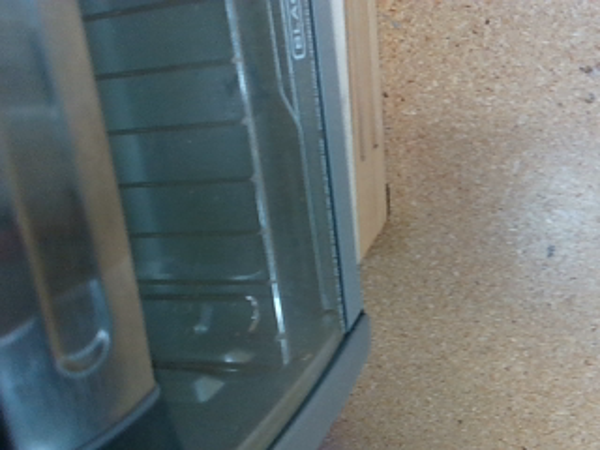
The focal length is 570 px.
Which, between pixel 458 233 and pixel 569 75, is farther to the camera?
pixel 458 233

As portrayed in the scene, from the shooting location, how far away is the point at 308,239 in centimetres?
22.5

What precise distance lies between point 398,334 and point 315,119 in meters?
0.164

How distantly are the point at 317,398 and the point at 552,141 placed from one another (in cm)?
16.6

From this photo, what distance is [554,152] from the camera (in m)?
0.275

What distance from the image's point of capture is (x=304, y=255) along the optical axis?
22.2cm

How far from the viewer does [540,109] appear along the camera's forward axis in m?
0.270

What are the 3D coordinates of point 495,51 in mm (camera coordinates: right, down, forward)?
(86, -80, 268)

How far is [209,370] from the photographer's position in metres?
0.210

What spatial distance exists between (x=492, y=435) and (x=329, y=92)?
0.762ft

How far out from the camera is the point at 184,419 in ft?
0.614

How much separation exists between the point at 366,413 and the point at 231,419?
19.6 centimetres

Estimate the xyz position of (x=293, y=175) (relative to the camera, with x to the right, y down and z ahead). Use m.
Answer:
(-0.006, -0.018, 0.216)

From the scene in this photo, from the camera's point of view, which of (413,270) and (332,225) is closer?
(332,225)

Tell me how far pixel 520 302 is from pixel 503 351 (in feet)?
0.104

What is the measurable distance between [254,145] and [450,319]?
18.8 cm

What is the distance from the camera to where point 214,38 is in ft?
0.555

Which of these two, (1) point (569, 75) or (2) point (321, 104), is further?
(1) point (569, 75)

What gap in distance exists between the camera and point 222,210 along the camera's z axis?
0.191m

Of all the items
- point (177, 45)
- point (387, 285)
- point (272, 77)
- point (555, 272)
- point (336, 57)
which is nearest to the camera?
point (177, 45)

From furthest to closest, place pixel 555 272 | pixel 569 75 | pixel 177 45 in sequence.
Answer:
1. pixel 555 272
2. pixel 569 75
3. pixel 177 45

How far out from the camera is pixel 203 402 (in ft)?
0.636

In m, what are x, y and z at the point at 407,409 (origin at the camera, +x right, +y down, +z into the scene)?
(0.060, 0.113, 0.350)
